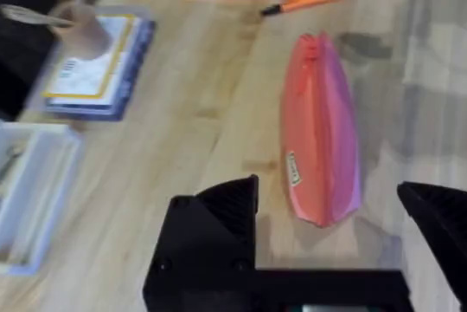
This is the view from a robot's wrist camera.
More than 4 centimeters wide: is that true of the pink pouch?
yes
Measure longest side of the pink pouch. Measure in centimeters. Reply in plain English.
21.8 centimeters, roughly.
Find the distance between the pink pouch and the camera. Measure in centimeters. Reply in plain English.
About 31.7 centimeters from the camera.
